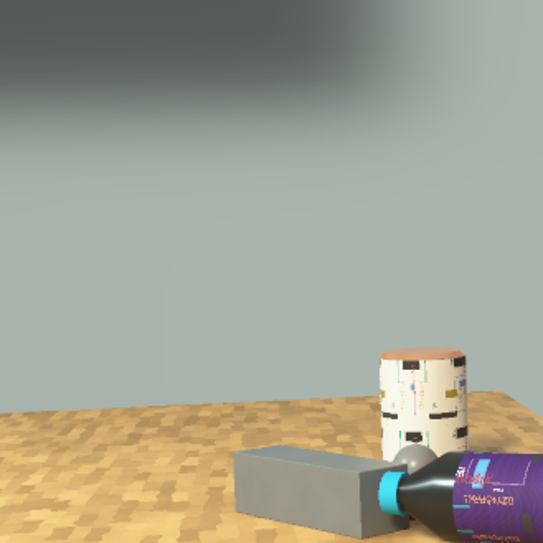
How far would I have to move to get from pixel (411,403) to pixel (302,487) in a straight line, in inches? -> 7
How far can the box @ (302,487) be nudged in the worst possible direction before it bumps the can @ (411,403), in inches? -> 4
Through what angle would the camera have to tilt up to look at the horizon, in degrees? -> 2
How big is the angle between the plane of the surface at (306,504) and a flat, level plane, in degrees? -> 90
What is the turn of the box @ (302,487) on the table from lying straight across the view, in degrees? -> 53
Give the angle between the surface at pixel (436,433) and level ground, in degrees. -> 90
